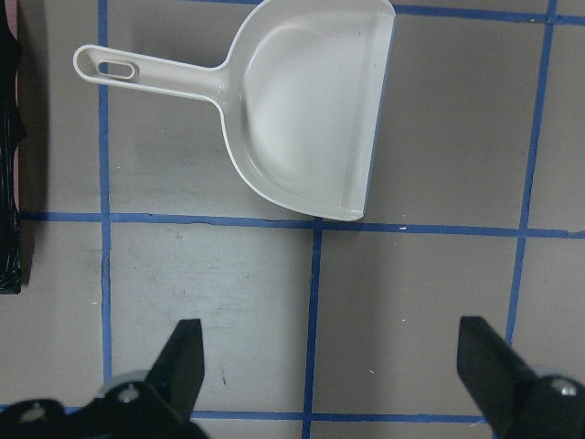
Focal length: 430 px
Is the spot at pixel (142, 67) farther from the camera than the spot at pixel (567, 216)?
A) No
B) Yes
A
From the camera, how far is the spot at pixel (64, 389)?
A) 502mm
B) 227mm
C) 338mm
A
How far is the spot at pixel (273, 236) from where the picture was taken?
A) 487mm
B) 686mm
A
